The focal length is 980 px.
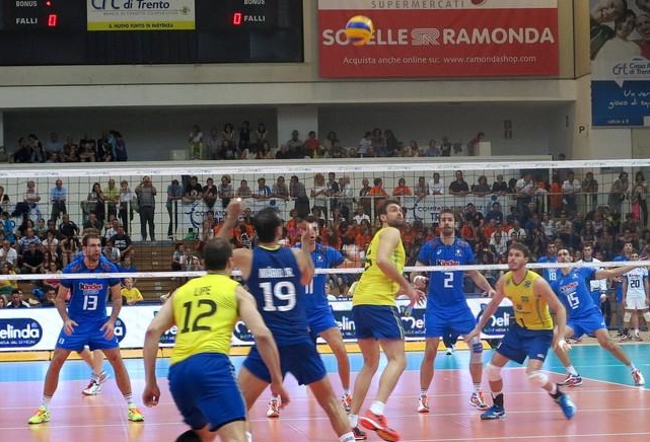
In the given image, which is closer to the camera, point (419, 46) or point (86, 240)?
point (86, 240)

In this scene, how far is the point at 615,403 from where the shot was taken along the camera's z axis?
10920 millimetres

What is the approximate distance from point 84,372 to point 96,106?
14.6m

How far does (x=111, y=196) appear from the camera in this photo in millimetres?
23896

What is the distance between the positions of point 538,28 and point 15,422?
74.3 ft

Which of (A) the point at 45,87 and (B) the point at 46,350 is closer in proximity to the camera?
(B) the point at 46,350

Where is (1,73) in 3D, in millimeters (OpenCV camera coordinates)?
(-9334, -4258, 28400)

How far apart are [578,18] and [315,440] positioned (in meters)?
23.7

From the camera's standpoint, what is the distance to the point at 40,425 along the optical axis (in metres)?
10.2

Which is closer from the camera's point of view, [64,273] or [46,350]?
[64,273]

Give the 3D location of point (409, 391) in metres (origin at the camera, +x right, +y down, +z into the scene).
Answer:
(1.07, 2.17, 12.47)

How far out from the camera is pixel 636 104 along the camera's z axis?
96.3ft

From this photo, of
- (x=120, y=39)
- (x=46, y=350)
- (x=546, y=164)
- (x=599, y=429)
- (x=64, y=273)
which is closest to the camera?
(x=599, y=429)

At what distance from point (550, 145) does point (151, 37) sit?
1340cm

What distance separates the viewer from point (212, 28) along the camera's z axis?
27.2m

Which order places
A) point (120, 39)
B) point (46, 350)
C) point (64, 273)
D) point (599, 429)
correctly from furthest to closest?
point (120, 39), point (46, 350), point (64, 273), point (599, 429)

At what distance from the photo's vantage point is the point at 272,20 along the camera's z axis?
27069 mm

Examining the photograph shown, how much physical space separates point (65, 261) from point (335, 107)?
501 inches

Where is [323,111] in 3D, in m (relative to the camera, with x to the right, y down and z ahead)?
(-0.03, -3.56, 31.81)

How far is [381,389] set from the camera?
338 inches

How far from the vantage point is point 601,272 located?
12998 millimetres

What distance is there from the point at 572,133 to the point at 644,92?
245 cm

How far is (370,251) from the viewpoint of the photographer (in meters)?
9.33
